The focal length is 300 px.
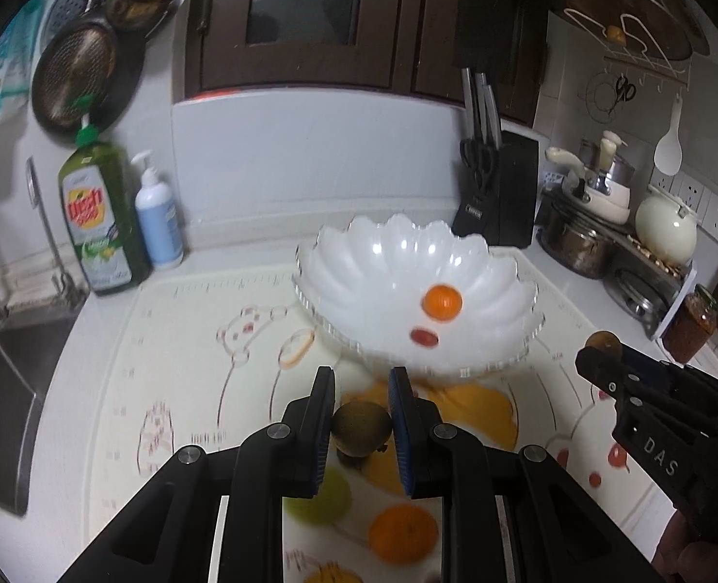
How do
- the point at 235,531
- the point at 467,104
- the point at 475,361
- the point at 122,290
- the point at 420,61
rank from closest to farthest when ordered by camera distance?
the point at 235,531 → the point at 475,361 → the point at 122,290 → the point at 467,104 → the point at 420,61

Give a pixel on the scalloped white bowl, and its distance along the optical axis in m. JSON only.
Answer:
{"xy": [365, 271], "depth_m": 0.407}

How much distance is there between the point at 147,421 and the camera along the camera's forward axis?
0.21 m

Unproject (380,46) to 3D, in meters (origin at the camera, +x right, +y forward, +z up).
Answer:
(0.037, 0.402, 0.443)

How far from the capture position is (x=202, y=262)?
1.386ft

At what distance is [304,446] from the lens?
71 millimetres

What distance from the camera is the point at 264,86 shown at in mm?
393

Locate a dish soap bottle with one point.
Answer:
(101, 218)

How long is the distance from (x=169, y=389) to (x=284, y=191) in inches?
13.88

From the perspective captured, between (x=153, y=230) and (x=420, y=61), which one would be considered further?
(x=420, y=61)

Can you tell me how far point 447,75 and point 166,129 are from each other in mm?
519

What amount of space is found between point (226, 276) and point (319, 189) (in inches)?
8.42

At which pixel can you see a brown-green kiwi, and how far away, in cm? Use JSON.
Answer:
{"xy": [362, 429], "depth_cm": 10.0}

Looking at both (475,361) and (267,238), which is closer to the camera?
(475,361)

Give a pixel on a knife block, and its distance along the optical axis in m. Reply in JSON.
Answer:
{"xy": [503, 189], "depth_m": 0.445}

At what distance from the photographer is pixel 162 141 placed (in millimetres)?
339

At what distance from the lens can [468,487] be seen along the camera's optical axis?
5.1 centimetres

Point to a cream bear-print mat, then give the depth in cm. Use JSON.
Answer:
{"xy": [181, 358], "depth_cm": 27.5}

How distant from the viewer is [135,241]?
337mm

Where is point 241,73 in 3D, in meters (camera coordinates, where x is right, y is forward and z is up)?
(-0.194, 0.369, 0.363)

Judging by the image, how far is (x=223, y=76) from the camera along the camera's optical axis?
361 mm

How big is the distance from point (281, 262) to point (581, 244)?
1.887ft
